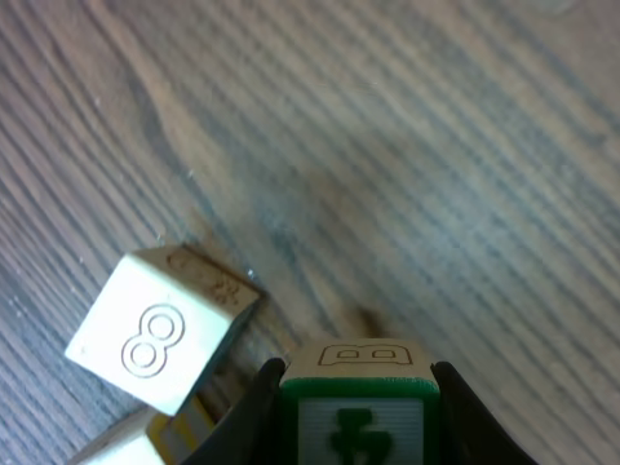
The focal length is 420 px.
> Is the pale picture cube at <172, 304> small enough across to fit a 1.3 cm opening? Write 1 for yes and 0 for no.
0
